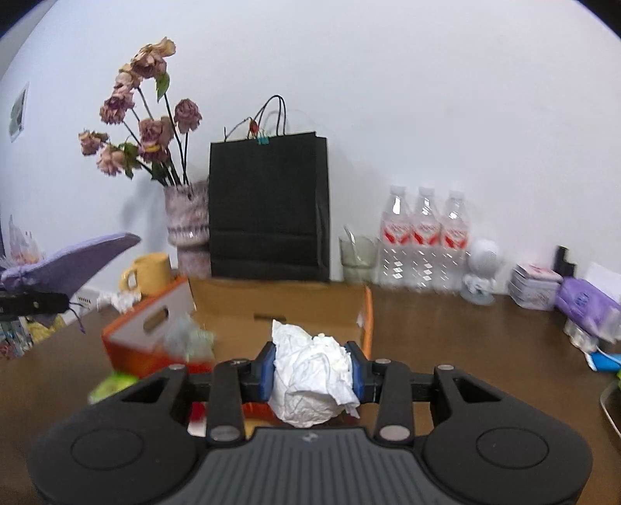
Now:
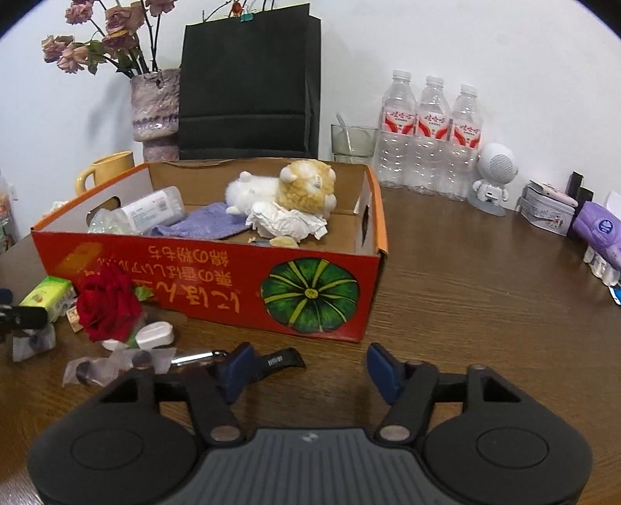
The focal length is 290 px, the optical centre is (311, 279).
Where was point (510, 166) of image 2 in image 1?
[495, 260]
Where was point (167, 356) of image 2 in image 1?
hidden
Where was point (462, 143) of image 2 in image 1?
[451, 246]
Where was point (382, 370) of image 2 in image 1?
on the gripper
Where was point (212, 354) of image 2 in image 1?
hidden
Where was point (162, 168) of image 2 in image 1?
[201, 284]
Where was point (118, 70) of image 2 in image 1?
[153, 178]
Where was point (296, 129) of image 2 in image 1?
[310, 248]
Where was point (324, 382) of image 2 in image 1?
hidden
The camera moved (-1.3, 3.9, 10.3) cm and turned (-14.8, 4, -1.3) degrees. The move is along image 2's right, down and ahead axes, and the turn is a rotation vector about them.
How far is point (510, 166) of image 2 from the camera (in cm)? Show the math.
In image 1: (495, 260)
Lens distortion: too large to triangulate
Depth by eye ≈ 39.7 cm
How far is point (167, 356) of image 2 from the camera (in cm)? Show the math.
In image 1: hidden, so can't triangulate
Depth by eye ≈ 16.4 cm
